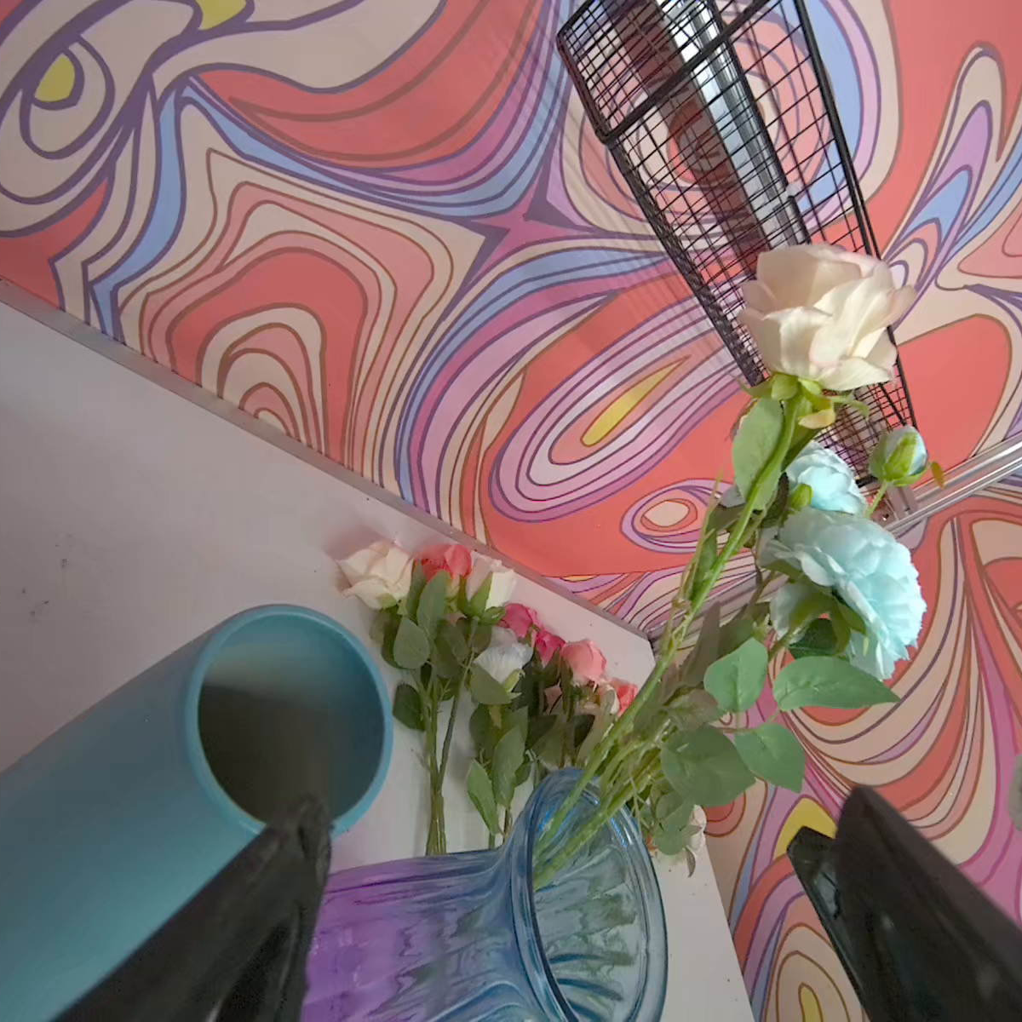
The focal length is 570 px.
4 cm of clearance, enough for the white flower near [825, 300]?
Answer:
Nope.
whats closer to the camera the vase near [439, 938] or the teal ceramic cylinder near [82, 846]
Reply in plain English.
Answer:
Closer: the teal ceramic cylinder
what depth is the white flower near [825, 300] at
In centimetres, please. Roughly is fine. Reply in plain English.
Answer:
Somewhere near 23 cm.
